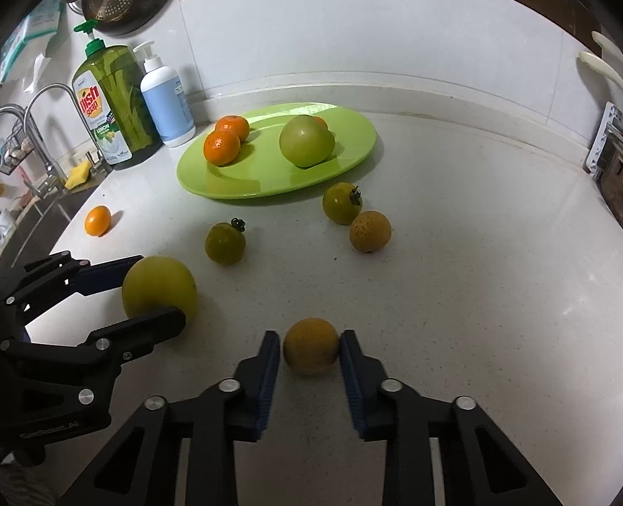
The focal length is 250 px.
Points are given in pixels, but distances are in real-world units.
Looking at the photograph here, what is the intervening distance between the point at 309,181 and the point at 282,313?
4.08 inches

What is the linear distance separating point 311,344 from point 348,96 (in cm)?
34.7

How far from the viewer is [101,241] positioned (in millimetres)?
219

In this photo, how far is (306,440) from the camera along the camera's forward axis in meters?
0.101

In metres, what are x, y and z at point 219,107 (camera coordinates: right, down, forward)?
(-0.153, -0.247, 0.357)

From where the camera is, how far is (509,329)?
122mm

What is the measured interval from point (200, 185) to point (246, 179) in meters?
0.044

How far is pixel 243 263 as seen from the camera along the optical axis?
0.573ft

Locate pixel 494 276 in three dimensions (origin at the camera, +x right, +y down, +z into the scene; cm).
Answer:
(13.1, 1.4, 14.7)

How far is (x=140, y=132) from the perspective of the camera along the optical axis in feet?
0.992

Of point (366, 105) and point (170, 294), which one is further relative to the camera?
point (366, 105)

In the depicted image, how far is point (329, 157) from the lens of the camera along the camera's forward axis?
0.228 m

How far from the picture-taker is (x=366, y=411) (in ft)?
0.219

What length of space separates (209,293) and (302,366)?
3.42 inches

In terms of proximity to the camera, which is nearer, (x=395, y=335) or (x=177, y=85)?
(x=395, y=335)

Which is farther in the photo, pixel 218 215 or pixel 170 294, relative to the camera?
pixel 218 215

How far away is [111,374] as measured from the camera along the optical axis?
74mm

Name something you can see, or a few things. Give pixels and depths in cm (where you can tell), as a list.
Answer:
- small yellow-brown fruit [311,346]: 10.9 cm
- green dish-soap bottle [114,106]
- white pump bottle [166,106]: 28.0 cm
